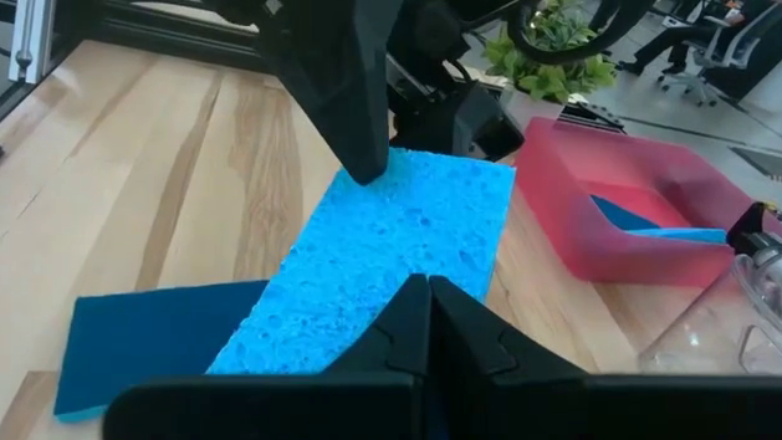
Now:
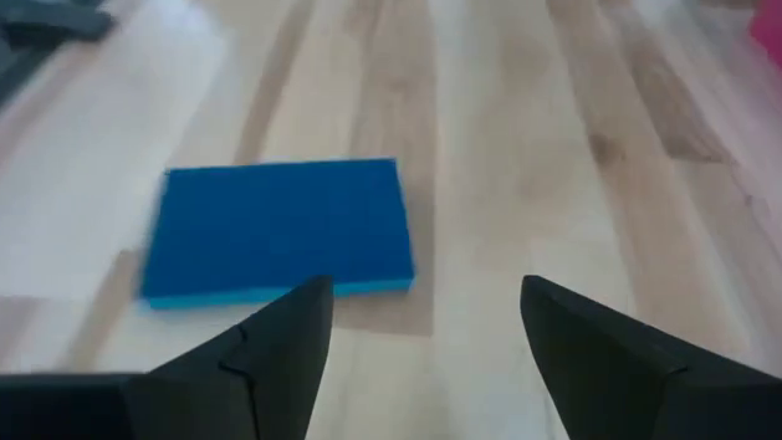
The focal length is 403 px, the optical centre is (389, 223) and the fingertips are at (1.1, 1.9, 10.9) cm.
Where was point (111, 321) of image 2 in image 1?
[24, 437]
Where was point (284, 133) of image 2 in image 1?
[179, 258]
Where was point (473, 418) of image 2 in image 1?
out of view
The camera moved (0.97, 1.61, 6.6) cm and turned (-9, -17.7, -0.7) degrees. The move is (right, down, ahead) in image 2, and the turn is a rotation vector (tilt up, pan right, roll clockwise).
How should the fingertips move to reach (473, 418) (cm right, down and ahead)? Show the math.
Same point in image 1: out of view, so can't triangulate
Estimated depth ≈ 17.1 cm
Right of the camera = (x − centre x) × depth / focal length = (473 − 389) × 17.1 / 403 = 3.6 cm
Down from the camera = (y − centre y) × depth / focal length = (418 − 223) × 17.1 / 403 = 8.3 cm
Offset = (right, down, depth) − fingertips = (3.6, 8.3, 17.1) − (1.1, 1.9, 10.9) = (2.5, 6.4, 6.2) cm
Would closing now pinch that exact spot? no
